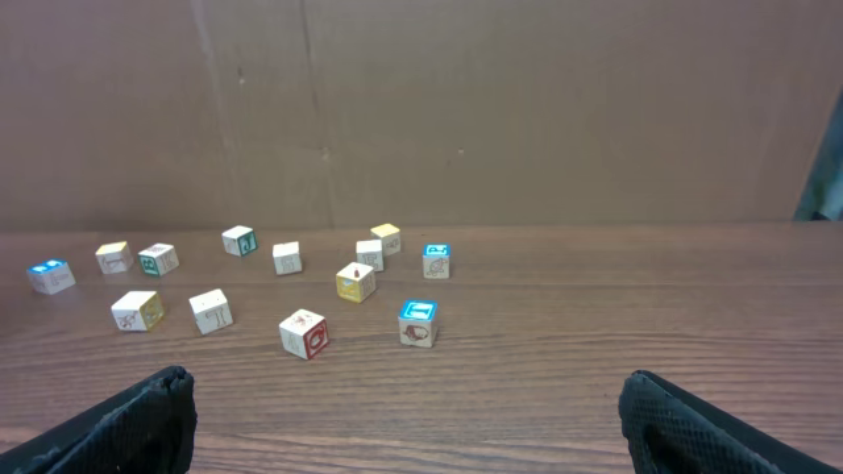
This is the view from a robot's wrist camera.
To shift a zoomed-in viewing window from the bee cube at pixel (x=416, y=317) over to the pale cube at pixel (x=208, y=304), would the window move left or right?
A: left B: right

A: left

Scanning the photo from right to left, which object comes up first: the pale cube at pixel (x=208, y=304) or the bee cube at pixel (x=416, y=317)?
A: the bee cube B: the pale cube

A: the bee cube

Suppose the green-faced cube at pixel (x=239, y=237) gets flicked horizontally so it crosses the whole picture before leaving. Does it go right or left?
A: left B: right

B: right

